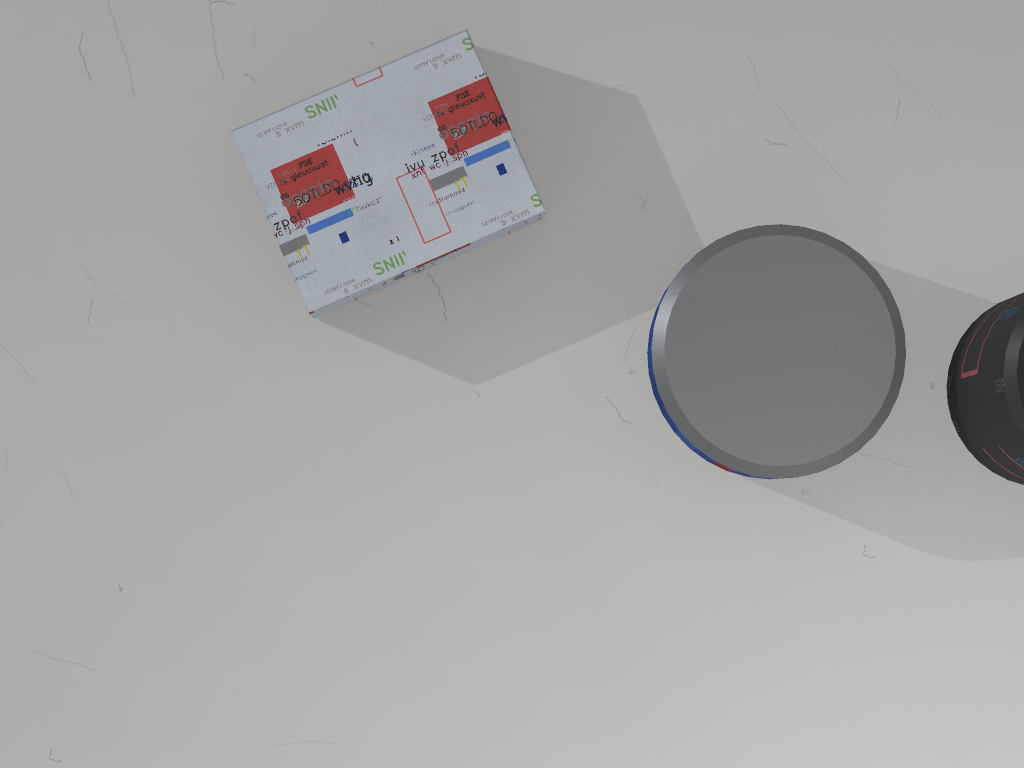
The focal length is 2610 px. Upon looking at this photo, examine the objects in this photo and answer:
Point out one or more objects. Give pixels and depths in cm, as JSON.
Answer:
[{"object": "can", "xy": [776, 352], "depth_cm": 86.6}]

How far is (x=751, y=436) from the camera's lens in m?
0.865

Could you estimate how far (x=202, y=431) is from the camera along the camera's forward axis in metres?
0.900

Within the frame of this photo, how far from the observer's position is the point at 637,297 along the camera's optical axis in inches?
35.51

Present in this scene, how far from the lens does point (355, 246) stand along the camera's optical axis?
2.864 feet

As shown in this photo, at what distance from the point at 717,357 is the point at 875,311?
0.055m

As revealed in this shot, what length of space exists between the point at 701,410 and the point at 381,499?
0.384ft

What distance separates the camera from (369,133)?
875 millimetres

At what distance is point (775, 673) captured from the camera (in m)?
0.896

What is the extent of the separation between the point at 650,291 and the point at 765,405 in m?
0.065

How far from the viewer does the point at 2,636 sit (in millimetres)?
897

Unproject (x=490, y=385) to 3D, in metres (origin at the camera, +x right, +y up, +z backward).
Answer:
(-0.007, -0.001, -0.900)

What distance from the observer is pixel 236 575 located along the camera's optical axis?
0.898 meters

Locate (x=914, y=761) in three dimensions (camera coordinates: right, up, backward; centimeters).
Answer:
(13.8, -13.0, -89.5)

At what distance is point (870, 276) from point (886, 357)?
28mm
